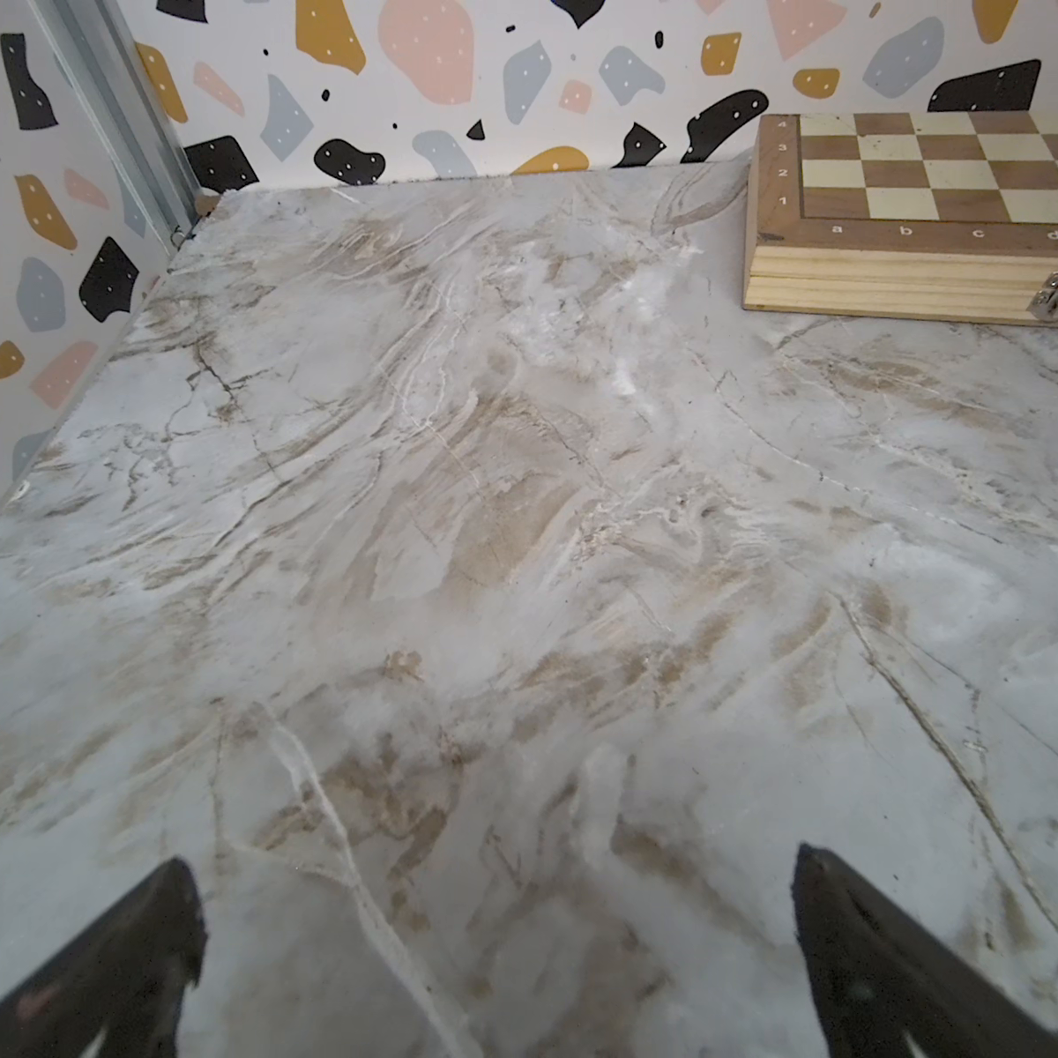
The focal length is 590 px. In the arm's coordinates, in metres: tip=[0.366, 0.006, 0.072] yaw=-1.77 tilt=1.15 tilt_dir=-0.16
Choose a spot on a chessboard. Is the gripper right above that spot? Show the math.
Chessboard: pixel (912, 214)
Where the gripper would land: (525, 947)
Offset right in the image: about 0.172 m
Offset up in the image: about 0.236 m
Image right, in the arm's axes = (cos(yaw), sin(yaw)) = (cos(-1.77), sin(-1.77)) = (-0.198, -0.980)
Image up, in the arm's axes = (-sin(yaw), cos(yaw)) = (0.980, -0.198)
Move = offset right * image right + offset up * image up = 0.172 * (-0.198, -0.980) + 0.236 * (0.980, -0.198) = (0.197, -0.215) m
Target = tip + move = (0.366, 0.006) + (0.197, -0.215) = (0.563, -0.209) m
Distance to move = sqrt(0.197^2 + (-0.215)^2) = 0.292 m
Lined up (within 0.02 m)? 0.292 >= 0.02, so no
